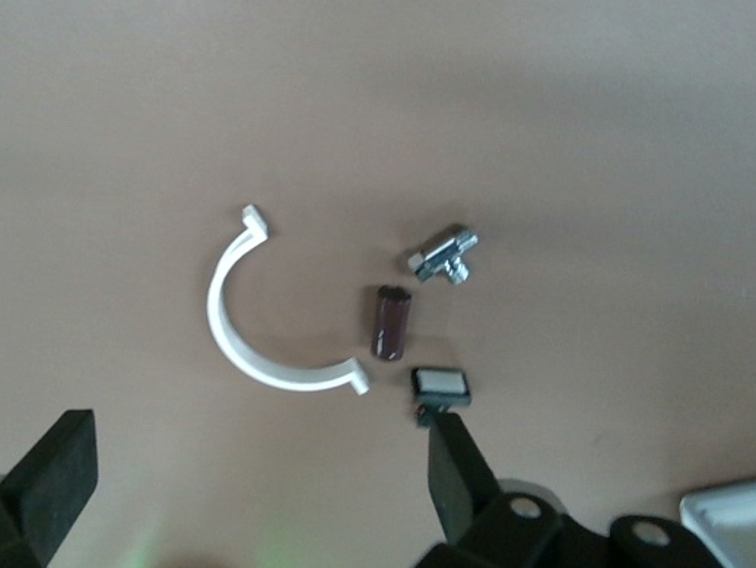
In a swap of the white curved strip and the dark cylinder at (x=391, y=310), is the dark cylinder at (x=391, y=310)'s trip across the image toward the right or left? Left
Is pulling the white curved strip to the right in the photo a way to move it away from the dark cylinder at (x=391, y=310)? No
